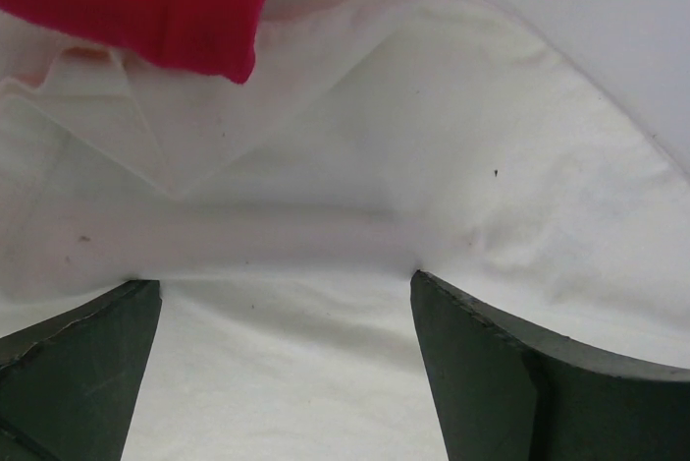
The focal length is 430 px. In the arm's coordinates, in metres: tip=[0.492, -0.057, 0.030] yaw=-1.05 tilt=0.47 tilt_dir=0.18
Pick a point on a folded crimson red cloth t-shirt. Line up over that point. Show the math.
Folded crimson red cloth t-shirt: at (154, 19)
Where the gripper would land: (286, 279)
Error right in the picture ~ -0.029 m
Error up in the picture ~ 0.081 m
Picture right, in the arm's axes = (cos(yaw), sin(yaw)) = (cos(-1.05), sin(-1.05)) = (0.498, -0.867)
Picture up, in the arm's axes = (-sin(yaw), cos(yaw)) = (0.867, 0.498)
Move = error right * picture right + error up * picture up = -0.029 * (0.498, -0.867) + 0.081 * (0.867, 0.498) = (0.056, 0.065) m
Target = tip + move = (0.492, -0.057) + (0.056, 0.065) = (0.548, 0.008) m
Distance to move = sqrt(0.056**2 + 0.065**2) = 0.086 m
Lined up before the move (within 0.02 m)? 0.086 >= 0.02, so no
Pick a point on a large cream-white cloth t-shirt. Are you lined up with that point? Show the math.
Large cream-white cloth t-shirt: at (458, 186)
Where the gripper would land: (286, 279)
Error right in the picture ~ 0.060 m
Error up in the picture ~ 0.031 m
Picture right, in the arm's axes = (cos(yaw), sin(yaw)) = (cos(-1.05), sin(-1.05)) = (0.498, -0.867)
Picture up, in the arm's axes = (-sin(yaw), cos(yaw)) = (0.867, 0.498)
Move = error right * picture right + error up * picture up = 0.060 * (0.498, -0.867) + 0.031 * (0.867, 0.498) = (0.057, -0.037) m
Target = tip + move = (0.492, -0.057) + (0.057, -0.037) = (0.549, -0.094) m
Distance to move = sqrt(0.057**2 + (-0.037)**2) = 0.068 m
Lined up (within 0.02 m)? 0.068 >= 0.02, so no
